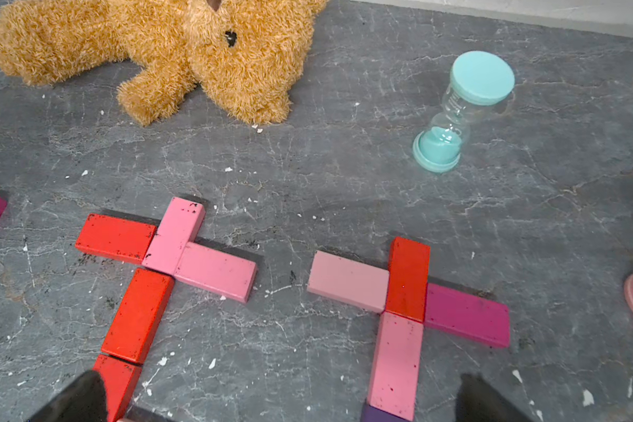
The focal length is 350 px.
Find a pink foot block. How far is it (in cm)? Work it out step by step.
Position in the image: (351, 282)
Edges: (310, 271), (386, 292)
Size in the image = sqrt((386 - 310)^2 + (292 - 271)^2) = 79 px
Real size: about 6.0 cm
Distance = focal length * real size / size in the image = 350 * 6.0 / 79 = 26.6 cm
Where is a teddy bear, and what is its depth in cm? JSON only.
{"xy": [211, 19], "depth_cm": 29.4}
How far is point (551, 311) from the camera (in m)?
0.278
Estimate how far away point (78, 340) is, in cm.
27.1
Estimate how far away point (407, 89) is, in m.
0.383
